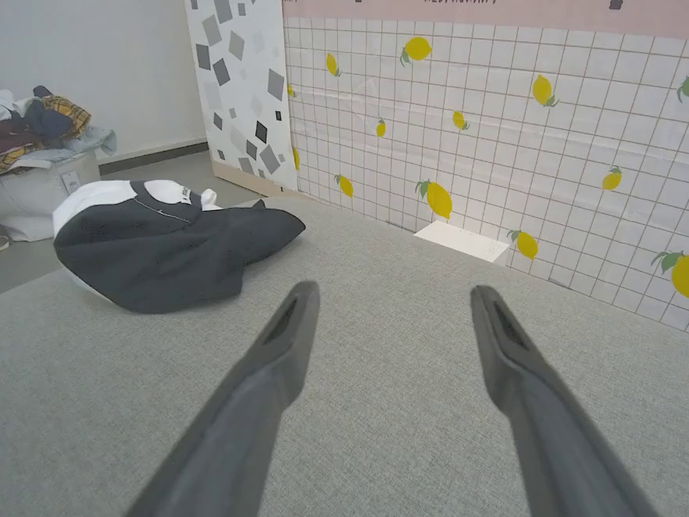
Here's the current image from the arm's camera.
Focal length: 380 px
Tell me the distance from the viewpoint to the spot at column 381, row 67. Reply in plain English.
It's about 97.7 centimeters away.

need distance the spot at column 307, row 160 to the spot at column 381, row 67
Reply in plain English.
My estimate is 42.2 centimeters.

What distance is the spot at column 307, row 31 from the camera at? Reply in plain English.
About 108.9 centimeters from the camera.

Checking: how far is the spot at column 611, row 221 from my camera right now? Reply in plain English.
75.4 centimeters from the camera.

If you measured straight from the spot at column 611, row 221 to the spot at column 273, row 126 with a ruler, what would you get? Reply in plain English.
106.4 centimeters or so.

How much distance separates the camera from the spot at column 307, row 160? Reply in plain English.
The camera is 130.2 centimeters from the spot at column 307, row 160.

